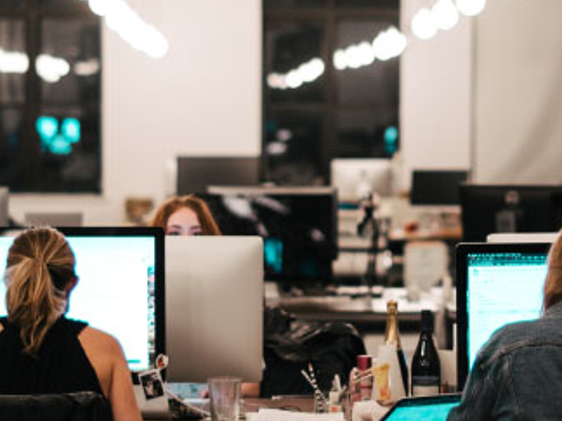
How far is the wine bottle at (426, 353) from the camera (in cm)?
380.9
